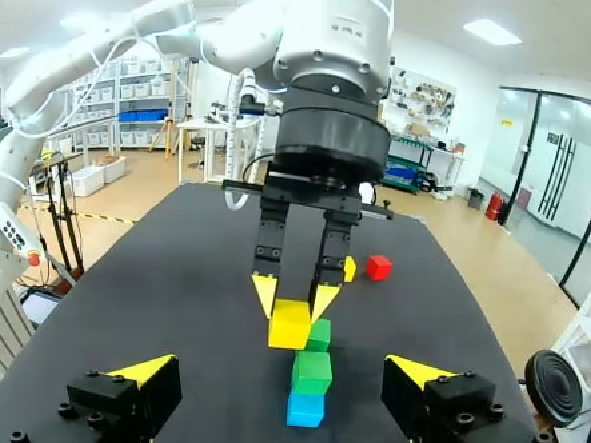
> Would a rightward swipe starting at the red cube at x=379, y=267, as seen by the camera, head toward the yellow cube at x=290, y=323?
No
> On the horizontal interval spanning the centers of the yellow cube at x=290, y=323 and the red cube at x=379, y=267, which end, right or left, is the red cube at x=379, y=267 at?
Right
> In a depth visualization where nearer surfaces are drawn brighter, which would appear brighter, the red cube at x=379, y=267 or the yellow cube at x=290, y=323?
The yellow cube
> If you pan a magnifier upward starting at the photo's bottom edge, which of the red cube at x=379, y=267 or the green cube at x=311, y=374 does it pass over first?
The green cube
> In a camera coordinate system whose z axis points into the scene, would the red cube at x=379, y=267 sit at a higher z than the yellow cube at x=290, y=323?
Yes
